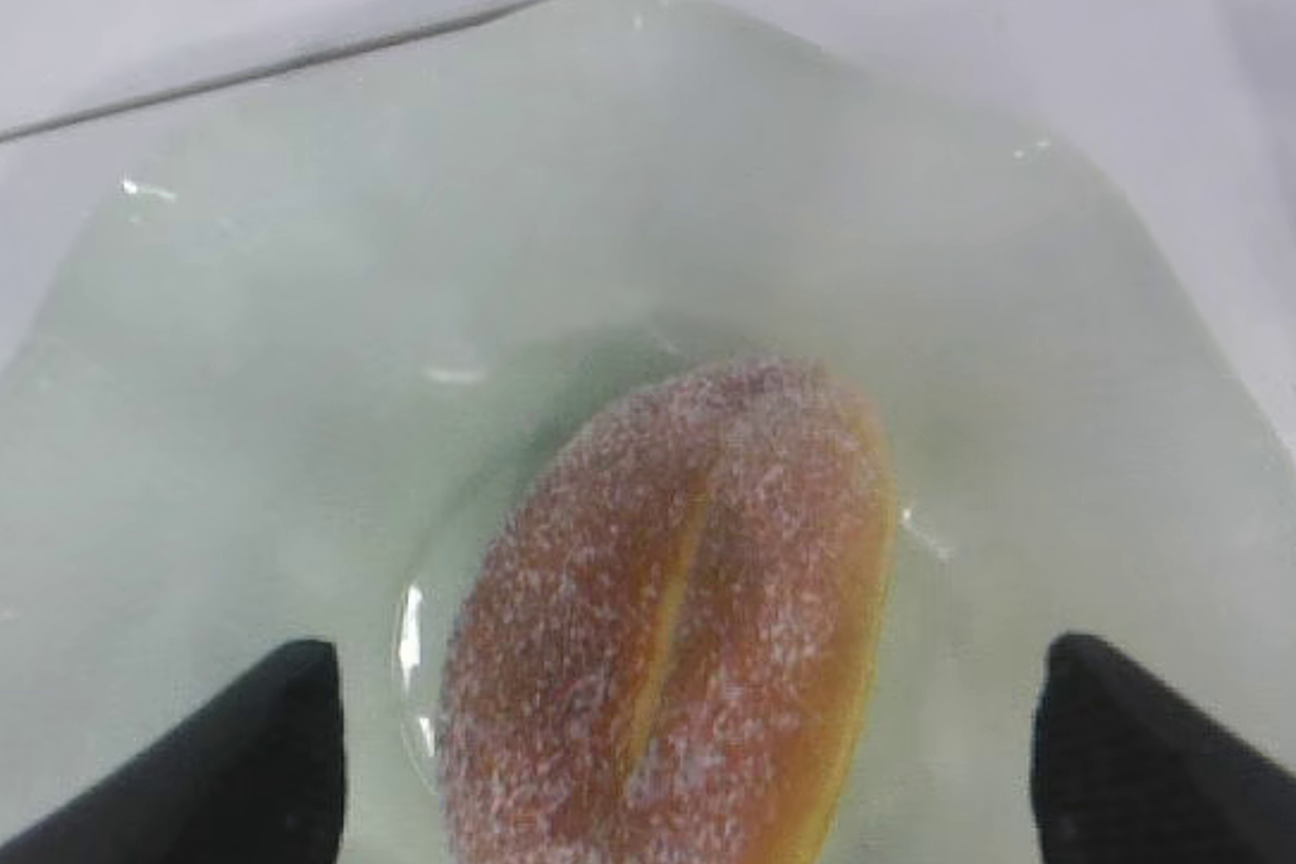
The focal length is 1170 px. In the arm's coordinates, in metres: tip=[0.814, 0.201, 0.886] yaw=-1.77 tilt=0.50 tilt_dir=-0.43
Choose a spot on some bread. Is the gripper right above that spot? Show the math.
Bread: at (669, 664)
Spot straight below the gripper: (653, 681)
Error right in the picture ≈ 0.003 m
Error up in the picture ≈ 0.002 m
Picture right, in the arm's axes = (cos(yaw), sin(yaw)) = (cos(-1.77), sin(-1.77)) = (-0.198, -0.980)
Picture up, in the arm's axes = (-sin(yaw), cos(yaw)) = (0.980, -0.198)
Move = error right · picture right + error up · picture up = 0.003 · (-0.198, -0.980) + 0.002 · (0.980, -0.198) = (0.001, -0.003) m
Target = tip + move = (0.814, 0.201) + (0.001, -0.003) = (0.815, 0.198) m
Distance to move = √(0.001² + (-0.003)²) = 0.003 m
Lined up (within 0.02 m)? 0.003 < 0.02, so yes
